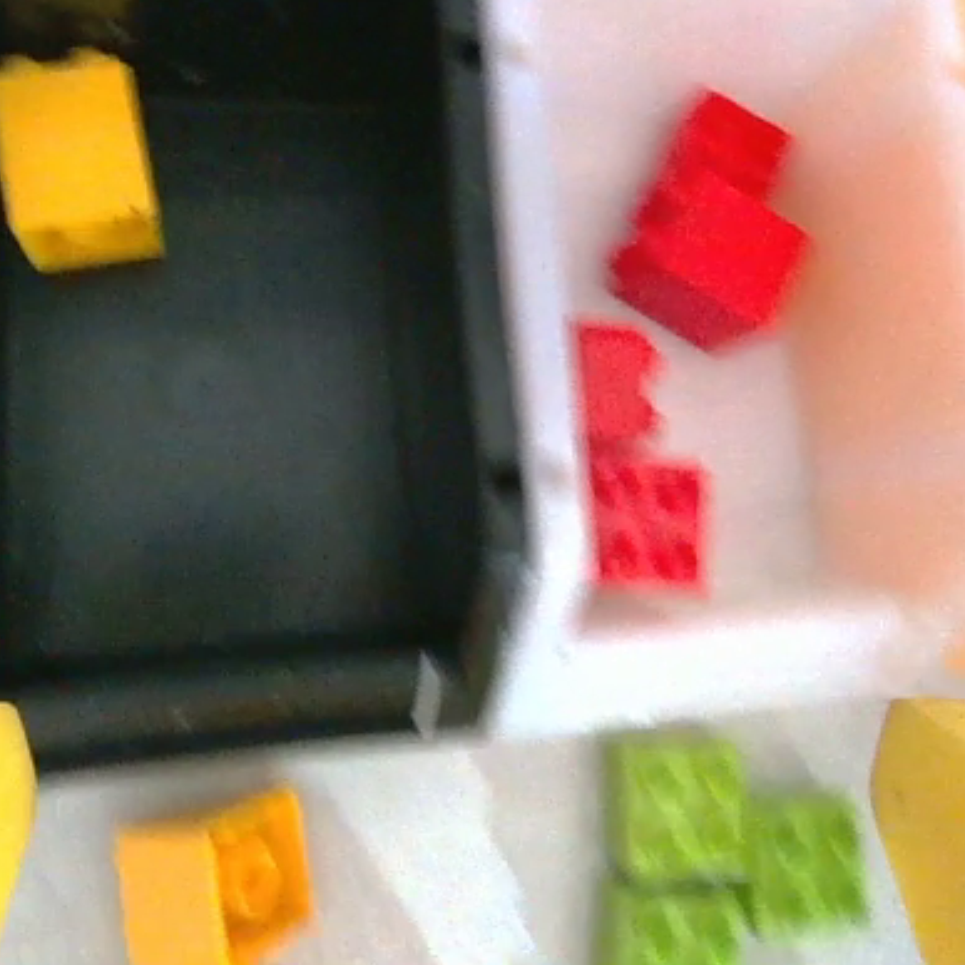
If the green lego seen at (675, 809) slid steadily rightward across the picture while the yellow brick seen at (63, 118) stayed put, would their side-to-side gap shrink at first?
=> no
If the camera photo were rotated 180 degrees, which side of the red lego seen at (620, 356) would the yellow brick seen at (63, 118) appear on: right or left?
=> right
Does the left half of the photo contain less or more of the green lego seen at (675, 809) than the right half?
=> less
